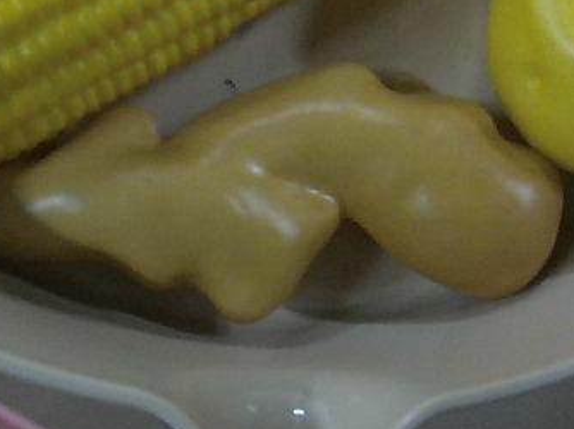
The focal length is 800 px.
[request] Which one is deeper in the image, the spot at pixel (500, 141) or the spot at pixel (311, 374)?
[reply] the spot at pixel (500, 141)
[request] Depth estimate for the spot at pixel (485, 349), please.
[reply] 0.163 metres
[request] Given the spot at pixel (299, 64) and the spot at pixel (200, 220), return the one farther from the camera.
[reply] the spot at pixel (299, 64)
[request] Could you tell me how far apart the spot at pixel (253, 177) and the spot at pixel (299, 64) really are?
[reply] 0.040 metres
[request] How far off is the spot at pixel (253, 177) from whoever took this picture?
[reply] 0.172 metres
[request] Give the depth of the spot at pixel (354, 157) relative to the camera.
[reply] 0.176 metres
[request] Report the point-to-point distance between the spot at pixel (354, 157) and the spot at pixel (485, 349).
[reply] 0.049 metres
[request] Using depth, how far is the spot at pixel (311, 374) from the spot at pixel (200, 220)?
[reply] 0.041 metres
